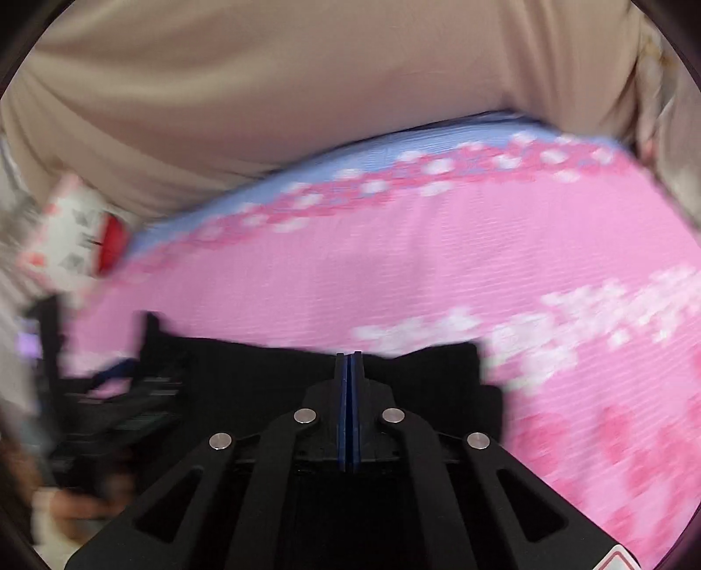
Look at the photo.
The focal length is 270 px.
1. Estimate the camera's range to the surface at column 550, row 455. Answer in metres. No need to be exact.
That's 0.11 metres.
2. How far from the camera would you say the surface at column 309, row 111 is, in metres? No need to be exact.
Depth: 0.34 metres.
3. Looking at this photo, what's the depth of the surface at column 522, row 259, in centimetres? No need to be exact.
Roughly 20 centimetres from the viewpoint.
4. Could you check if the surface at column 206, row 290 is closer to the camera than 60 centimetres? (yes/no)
Yes
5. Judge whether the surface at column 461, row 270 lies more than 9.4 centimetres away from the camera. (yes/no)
Yes
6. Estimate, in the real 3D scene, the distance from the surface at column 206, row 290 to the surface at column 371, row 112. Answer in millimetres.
Around 349 millimetres.
